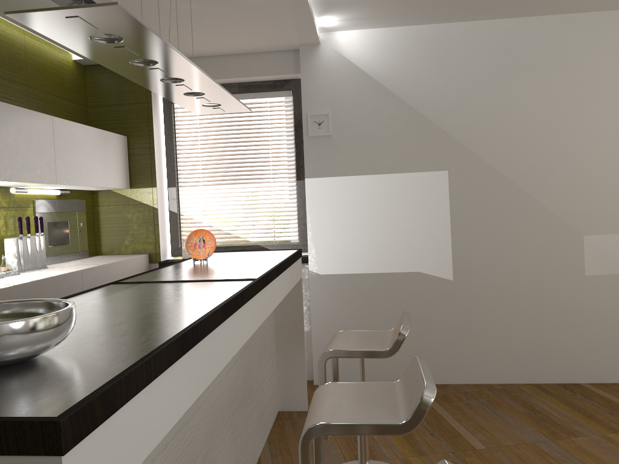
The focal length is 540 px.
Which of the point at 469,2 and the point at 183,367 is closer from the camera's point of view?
the point at 183,367

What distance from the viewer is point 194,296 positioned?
1.88 meters

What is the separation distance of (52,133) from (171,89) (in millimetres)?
1358

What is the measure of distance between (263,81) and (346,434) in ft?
11.1

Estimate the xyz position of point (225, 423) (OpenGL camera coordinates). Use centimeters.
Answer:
(-38, -86, -240)

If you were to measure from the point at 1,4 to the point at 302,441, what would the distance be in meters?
2.99

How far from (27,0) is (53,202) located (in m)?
1.41

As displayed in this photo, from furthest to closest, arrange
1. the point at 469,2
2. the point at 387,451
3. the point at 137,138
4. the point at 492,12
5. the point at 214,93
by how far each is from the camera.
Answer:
the point at 137,138, the point at 492,12, the point at 469,2, the point at 387,451, the point at 214,93

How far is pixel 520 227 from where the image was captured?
4.04 metres

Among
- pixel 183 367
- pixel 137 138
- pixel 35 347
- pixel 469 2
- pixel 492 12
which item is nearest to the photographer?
pixel 35 347

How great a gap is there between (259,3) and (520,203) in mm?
2358

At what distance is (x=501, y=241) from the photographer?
4063mm

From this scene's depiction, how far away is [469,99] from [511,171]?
0.63 m

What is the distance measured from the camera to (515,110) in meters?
4.00

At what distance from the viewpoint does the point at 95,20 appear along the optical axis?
1.53 meters

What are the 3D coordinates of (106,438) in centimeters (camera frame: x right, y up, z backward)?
(-35, -36, -92)

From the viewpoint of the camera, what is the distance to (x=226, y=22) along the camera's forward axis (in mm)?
3560

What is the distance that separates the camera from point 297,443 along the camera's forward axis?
3231 mm

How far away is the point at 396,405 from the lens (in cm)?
182

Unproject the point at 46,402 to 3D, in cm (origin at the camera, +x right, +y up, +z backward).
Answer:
(-43, -28, -87)

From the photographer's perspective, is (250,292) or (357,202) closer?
(250,292)

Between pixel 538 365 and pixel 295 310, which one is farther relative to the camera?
pixel 538 365

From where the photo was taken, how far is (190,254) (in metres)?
3.07
